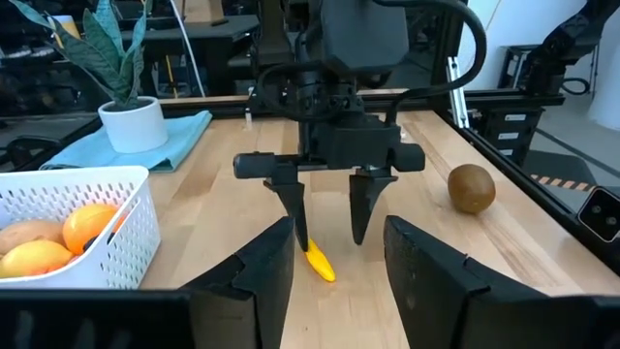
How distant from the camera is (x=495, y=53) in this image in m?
3.07

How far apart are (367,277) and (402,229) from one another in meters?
0.22

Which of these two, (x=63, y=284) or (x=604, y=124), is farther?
(x=604, y=124)

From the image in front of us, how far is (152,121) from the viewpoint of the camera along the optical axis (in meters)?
0.54

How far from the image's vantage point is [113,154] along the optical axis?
528mm

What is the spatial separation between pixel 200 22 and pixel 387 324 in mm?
1142

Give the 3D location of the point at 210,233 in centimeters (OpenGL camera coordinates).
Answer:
(-11.6, -6.3, -35.5)

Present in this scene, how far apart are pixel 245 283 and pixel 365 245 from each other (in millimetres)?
282

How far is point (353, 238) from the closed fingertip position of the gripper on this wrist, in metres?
0.24

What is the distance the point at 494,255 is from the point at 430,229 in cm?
6.7

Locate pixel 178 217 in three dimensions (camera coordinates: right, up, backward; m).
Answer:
(-0.164, -0.049, -0.381)

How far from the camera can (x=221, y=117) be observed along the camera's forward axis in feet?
2.23

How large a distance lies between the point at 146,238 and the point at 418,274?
0.966ft

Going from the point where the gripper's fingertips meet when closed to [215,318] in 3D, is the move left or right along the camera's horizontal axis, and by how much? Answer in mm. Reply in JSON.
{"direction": "left", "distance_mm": 23}

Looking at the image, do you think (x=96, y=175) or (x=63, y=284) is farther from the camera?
(x=96, y=175)

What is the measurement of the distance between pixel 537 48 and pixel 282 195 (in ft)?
2.38

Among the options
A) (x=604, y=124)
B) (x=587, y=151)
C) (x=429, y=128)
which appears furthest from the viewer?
(x=604, y=124)

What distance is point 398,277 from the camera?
90mm

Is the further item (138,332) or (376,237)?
(376,237)

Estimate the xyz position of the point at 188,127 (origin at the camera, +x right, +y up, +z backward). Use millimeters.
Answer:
(-242, 97, -608)

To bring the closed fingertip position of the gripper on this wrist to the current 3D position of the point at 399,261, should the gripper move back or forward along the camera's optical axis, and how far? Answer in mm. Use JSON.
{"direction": "back", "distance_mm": 21}

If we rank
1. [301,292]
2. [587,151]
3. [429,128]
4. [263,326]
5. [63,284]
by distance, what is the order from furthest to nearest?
[587,151] → [429,128] → [301,292] → [63,284] → [263,326]

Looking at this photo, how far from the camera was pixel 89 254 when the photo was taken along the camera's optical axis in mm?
210

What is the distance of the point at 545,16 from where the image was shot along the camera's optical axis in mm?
2893

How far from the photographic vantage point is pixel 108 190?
1.061ft

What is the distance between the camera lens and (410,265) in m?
0.08

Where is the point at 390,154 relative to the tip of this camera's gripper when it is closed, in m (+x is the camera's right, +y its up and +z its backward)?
(0.063, 0.041, -0.185)
